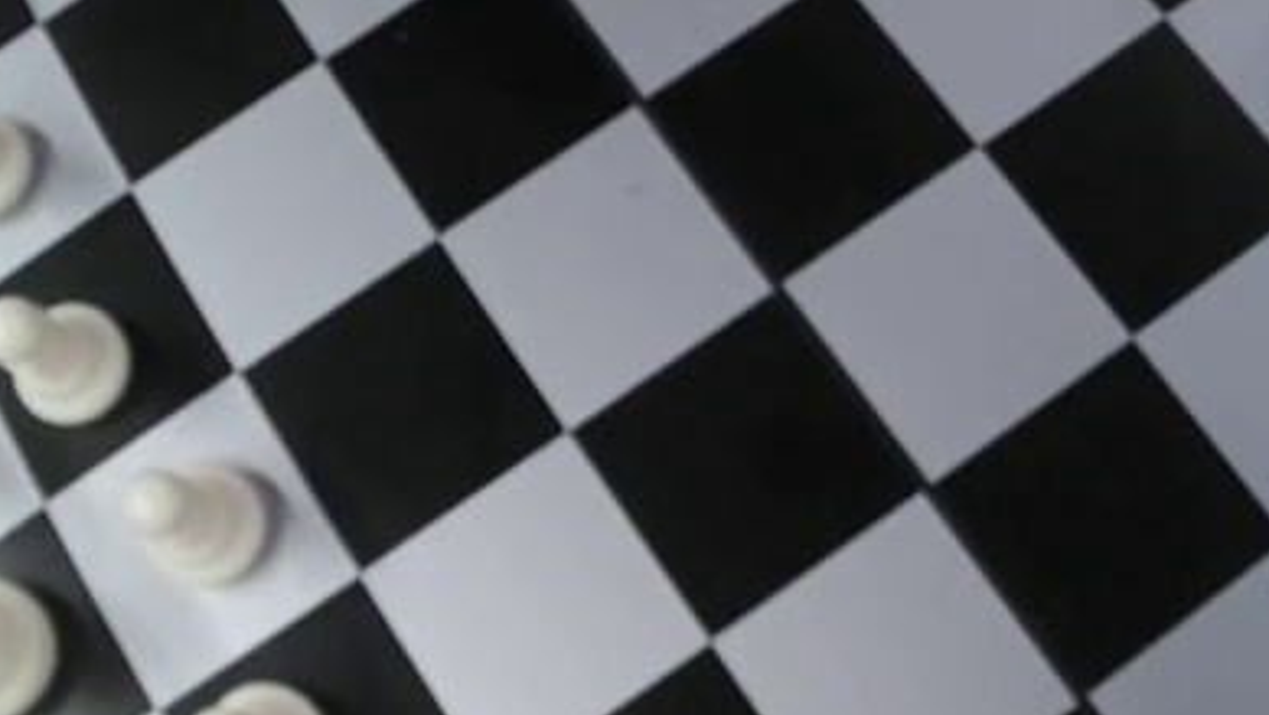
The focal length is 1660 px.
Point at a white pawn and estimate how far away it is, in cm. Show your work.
Location: (66, 354)
Opposite edges: (13, 383), (105, 315)
Apparent span = sqrt((105 - 13)^2 + (383 - 315)^2) = 114 px
Physical span: about 1.5 cm
Depth = focal length * physical span / apparent span = 1660 * 1.5 / 114 = 21.8 cm
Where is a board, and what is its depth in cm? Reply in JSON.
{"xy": [915, 491], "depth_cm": 20.1}
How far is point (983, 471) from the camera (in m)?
0.20
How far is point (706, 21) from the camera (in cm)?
22.3
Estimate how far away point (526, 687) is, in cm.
19.8
